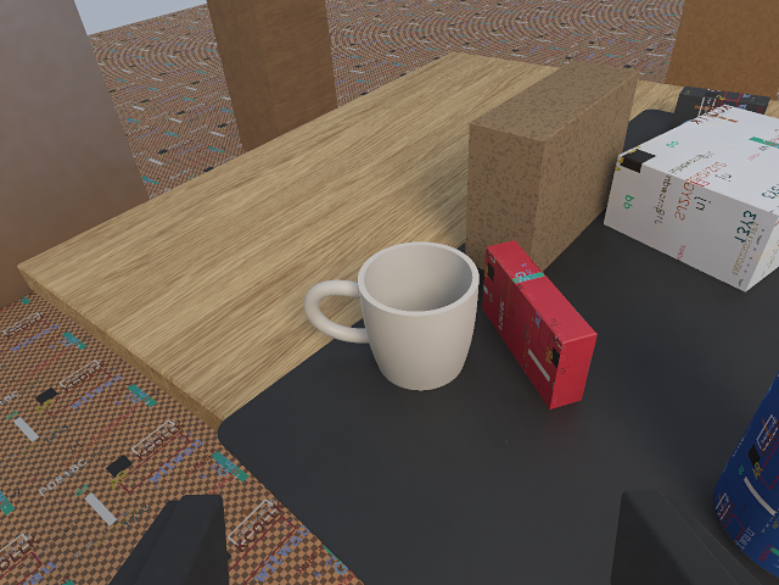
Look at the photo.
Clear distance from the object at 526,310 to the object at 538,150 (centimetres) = 2.3
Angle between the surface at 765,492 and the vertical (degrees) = 0
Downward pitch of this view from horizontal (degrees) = 39
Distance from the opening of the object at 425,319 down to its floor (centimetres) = 6.2
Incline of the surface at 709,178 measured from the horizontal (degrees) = 0
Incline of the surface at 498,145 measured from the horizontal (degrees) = 90
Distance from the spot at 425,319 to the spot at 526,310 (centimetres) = 6.9
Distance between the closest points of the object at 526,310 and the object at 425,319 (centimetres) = 2.2
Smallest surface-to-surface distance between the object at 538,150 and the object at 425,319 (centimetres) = 7.0
